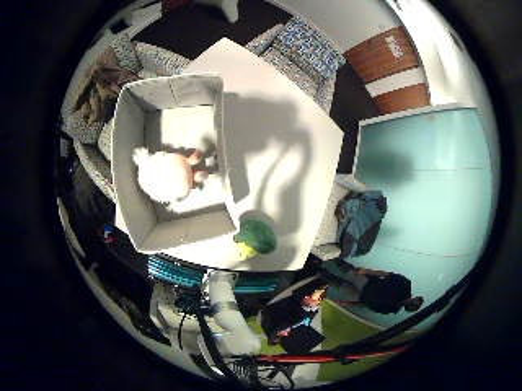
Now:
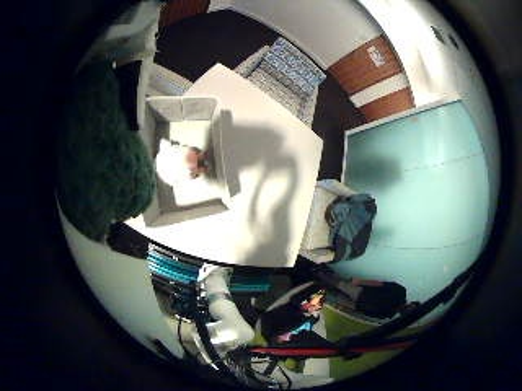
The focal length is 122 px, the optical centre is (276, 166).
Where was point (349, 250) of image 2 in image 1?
[356, 247]
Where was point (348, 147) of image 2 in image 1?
[361, 139]
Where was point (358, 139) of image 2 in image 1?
[371, 131]
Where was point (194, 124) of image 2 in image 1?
[193, 111]
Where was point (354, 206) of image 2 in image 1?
[365, 203]
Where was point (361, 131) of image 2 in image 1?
[375, 123]
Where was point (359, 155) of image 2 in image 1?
[372, 149]
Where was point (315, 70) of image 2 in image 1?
[332, 54]
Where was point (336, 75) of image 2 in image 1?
[353, 62]
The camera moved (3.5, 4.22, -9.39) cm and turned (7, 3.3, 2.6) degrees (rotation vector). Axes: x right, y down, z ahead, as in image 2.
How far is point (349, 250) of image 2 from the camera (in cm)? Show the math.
Same point in image 1: (356, 247)
Lens distortion: too large to triangulate
Estimated depth ≈ 102.8 cm
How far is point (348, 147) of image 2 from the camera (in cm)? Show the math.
Same point in image 1: (361, 139)
Lens distortion: too large to triangulate
Estimated depth ≈ 247.6 cm
